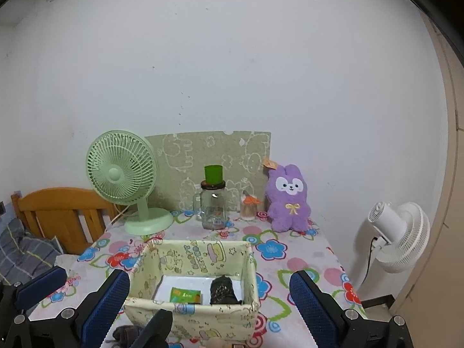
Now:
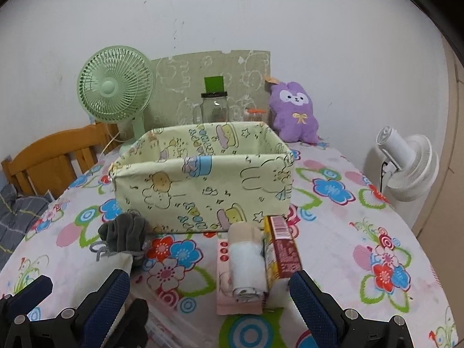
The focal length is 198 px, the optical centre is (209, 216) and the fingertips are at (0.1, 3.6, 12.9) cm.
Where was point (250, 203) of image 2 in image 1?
[224, 329]
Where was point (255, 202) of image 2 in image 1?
[227, 328]
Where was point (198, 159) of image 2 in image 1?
[185, 307]
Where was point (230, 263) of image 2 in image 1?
out of view
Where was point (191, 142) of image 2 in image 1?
[185, 255]
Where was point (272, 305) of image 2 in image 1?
out of view
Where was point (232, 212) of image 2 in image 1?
[210, 332]
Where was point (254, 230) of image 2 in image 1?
[224, 346]
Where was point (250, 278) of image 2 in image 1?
out of view
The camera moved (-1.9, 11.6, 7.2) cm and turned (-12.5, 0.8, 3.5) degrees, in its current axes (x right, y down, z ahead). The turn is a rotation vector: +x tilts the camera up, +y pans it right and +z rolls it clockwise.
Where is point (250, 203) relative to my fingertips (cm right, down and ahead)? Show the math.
Match in image 1: (224, 329)
Lens distortion: too large to triangulate
Depth by eye ≈ 20.6 cm
Right of the camera = (x - centre x) · depth / focal length = (250 - 209) · 20.6 / 198 = 4.3 cm
Down from the camera = (y - centre y) · depth / focal length = (203 - 216) · 20.6 / 198 = -1.4 cm
Offset = (right, down, depth) - fingertips = (4.3, -1.4, 20.6) - (0.1, 3.6, 12.9) = (4.2, -5.0, 7.7) cm
Between the fingers? no
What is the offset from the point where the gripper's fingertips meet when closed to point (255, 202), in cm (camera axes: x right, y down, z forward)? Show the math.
Match in image 1: (227, 328)
Lens distortion: too large to triangulate
Depth by eye ≈ 20.6 cm
Right of the camera = (x - centre x) · depth / focal length = (255 - 209) · 20.6 / 198 = 4.8 cm
Down from the camera = (y - centre y) · depth / focal length = (202 - 216) · 20.6 / 198 = -1.5 cm
Offset = (right, down, depth) - fingertips = (4.8, -1.5, 20.6) - (0.1, 3.6, 12.9) = (4.7, -5.1, 7.7) cm
Between the fingers? no
